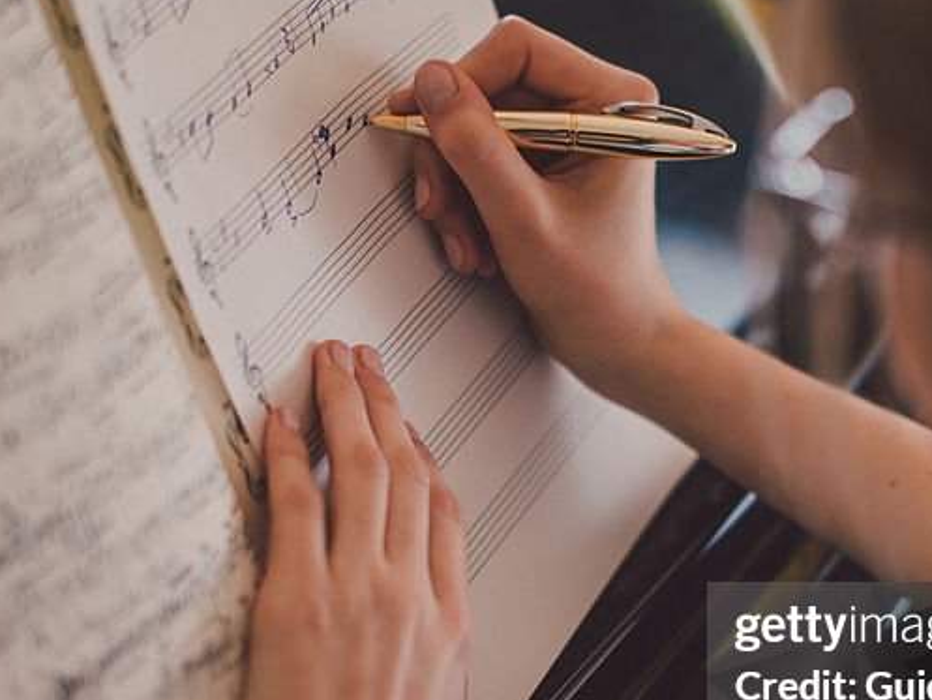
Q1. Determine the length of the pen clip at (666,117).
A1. ~42 millimetres

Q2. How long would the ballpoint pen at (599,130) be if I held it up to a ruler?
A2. ~120 millimetres

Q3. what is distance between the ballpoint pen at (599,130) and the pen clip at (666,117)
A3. ~29 millimetres

